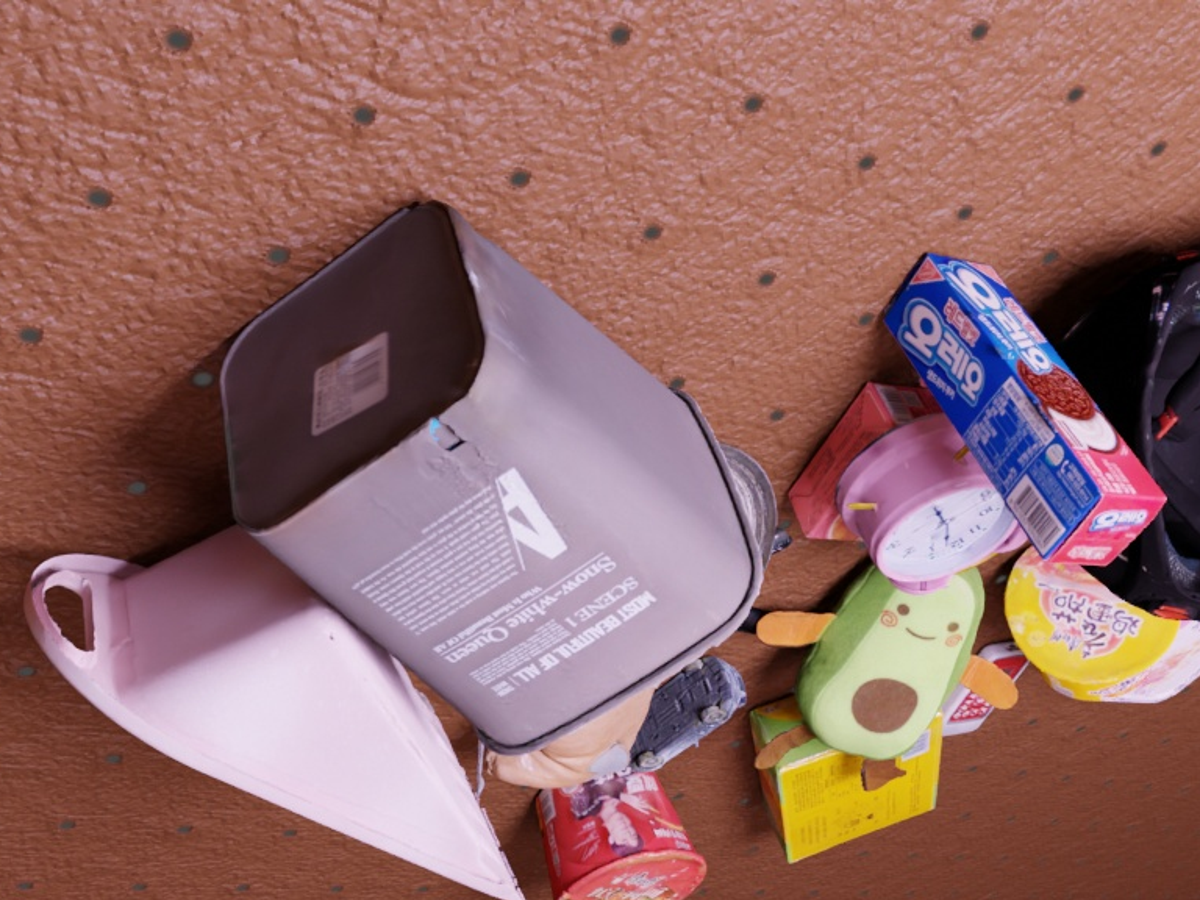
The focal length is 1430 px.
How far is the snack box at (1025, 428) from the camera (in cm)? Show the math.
Opposite edges: (917, 260), (1126, 547)
True size ~ 20.6 cm
Size in the image = sqrt((1126 - 917)**2 + (547 - 260)**2) = 355 px
Depth = focal length * true size / size in the image = 1430 * 20.6 / 355 = 83.0 cm
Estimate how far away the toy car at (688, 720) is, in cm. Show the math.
Opposite edges: (630, 765), (743, 679)
True size ~ 11.5 cm
Size in the image = sqrt((743 - 630)**2 + (765 - 679)**2) = 142 px
Depth = focal length * true size / size in the image = 1430 * 11.5 / 142 = 115.8 cm
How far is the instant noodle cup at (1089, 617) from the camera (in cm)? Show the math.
Opposite edges: (1010, 569), (1162, 657)
True size ~ 14.6 cm
Size in the image = sqrt((1162 - 1010)**2 + (657 - 569)**2) = 176 px
Depth = focal length * true size / size in the image = 1430 * 14.6 / 176 = 118.6 cm
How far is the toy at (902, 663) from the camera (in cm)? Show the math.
Opposite edges: (794, 691), (1016, 690)
True size ~ 17.6 cm
Size in the image = sqrt((1016 - 794)**2 + (691 - 690)**2) = 222 px
Depth = focal length * true size / size in the image = 1430 * 17.6 / 222 = 113.4 cm
